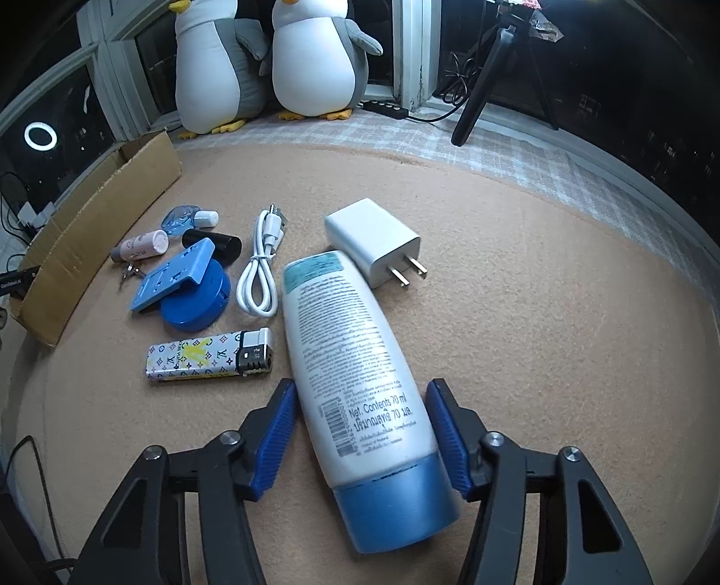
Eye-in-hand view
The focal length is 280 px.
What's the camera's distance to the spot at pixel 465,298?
15.0 centimeters
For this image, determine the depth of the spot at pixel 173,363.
12.6 centimeters
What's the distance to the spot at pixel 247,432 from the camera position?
8.2 centimeters
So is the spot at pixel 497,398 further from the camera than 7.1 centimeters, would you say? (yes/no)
yes
